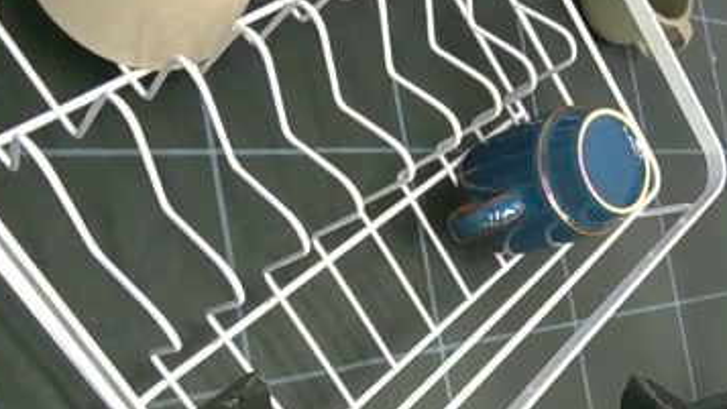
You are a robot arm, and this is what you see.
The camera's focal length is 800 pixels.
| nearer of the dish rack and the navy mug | the navy mug |
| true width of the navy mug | 0.059 m |
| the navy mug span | 0.092 m |
